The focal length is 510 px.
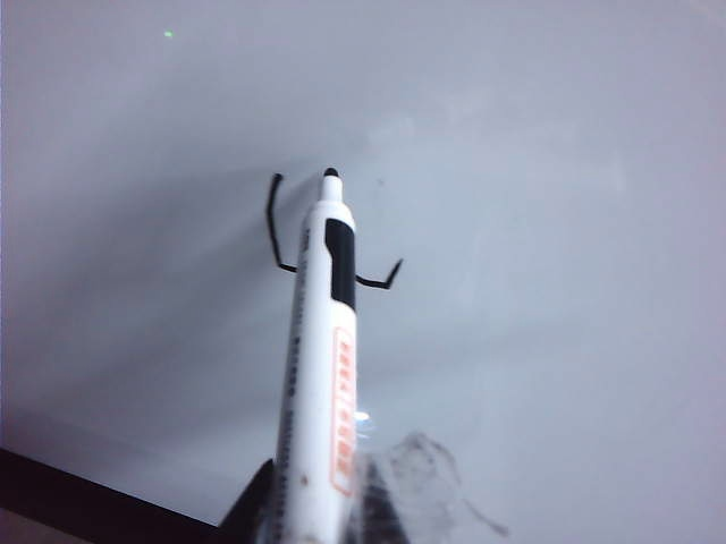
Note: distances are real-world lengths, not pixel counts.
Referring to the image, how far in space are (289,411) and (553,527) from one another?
8.30 inches

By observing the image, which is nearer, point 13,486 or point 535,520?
point 535,520

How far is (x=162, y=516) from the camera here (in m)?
0.379

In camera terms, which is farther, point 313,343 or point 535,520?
point 535,520

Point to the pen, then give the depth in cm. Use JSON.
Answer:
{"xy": [320, 364], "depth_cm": 10.4}

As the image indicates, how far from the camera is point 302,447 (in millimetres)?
91

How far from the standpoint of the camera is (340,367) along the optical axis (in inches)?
4.17

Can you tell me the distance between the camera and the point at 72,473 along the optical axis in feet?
1.270

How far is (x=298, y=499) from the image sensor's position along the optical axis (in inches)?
3.29

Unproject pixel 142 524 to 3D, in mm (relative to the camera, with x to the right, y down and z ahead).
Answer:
(-165, 185, 377)

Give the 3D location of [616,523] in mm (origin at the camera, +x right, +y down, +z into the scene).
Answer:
(112, 115, 236)

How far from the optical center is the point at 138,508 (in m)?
0.382

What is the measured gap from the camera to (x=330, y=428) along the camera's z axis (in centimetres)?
9.5

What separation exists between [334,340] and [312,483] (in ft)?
0.100

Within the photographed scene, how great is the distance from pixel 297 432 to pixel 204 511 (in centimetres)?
31.7

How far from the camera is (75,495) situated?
0.385m

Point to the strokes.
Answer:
(272, 227)

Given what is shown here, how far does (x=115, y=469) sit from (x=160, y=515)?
0.049 m
